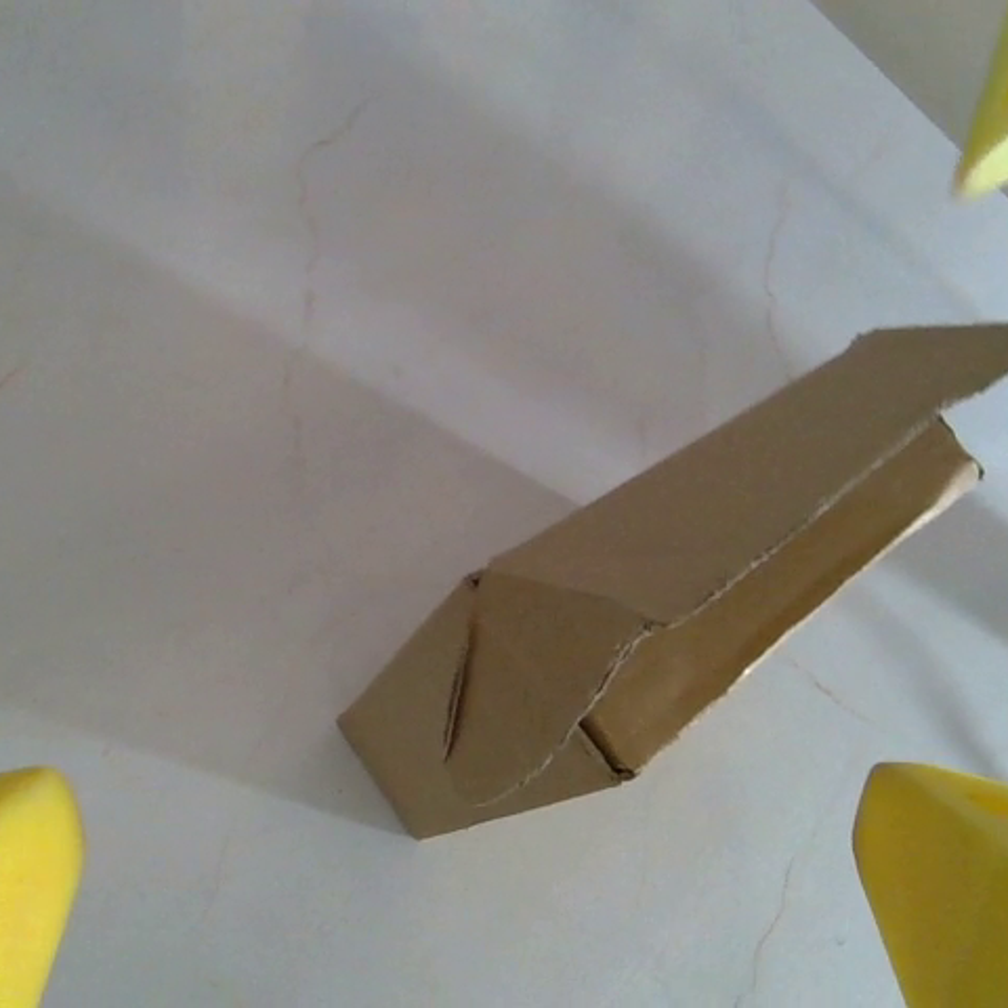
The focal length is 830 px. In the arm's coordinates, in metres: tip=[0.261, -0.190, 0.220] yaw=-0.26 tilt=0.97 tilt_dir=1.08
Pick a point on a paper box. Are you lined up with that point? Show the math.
Paper box: at (570, 656)
Going straight down, the gripper lands at: (273, 889)
Offset right in the picture ≈ 0.027 m
Offset up in the picture ≈ 0.029 m
Picture right, in the arm's axes = (cos(yaw), sin(yaw)) = (cos(-0.26), sin(-0.26)) = (0.966, -0.257)
Picture up, in the arm's axes = (-sin(yaw), cos(yaw)) = (0.257, 0.966)
Move = offset right × picture right + offset up × picture up = 0.027 × (0.966, -0.257) + 0.029 × (0.257, 0.966) = (0.034, 0.021) m
Goal = tip + move = (0.261, -0.190) + (0.034, 0.021) = (0.295, -0.169) m
Distance to move = √(0.034² + 0.021²) = 0.040 m
Lined up (within 0.02 m)? 0.040 ≥ 0.02, so no
